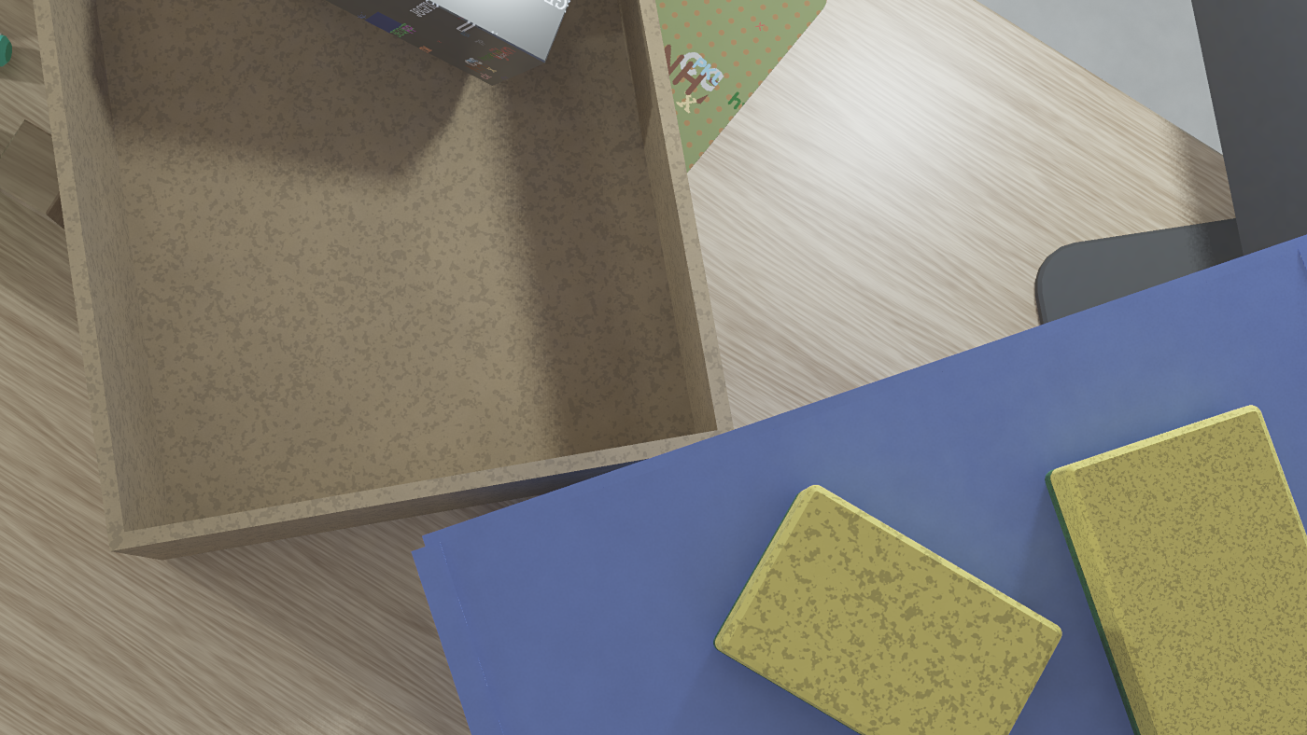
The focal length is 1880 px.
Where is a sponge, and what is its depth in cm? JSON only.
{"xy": [883, 628], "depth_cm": 55.0}
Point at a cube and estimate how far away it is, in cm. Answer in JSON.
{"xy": [32, 173], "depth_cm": 98.7}
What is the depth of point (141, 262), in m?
1.018
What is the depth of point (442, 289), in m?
1.024
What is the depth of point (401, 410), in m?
1.014
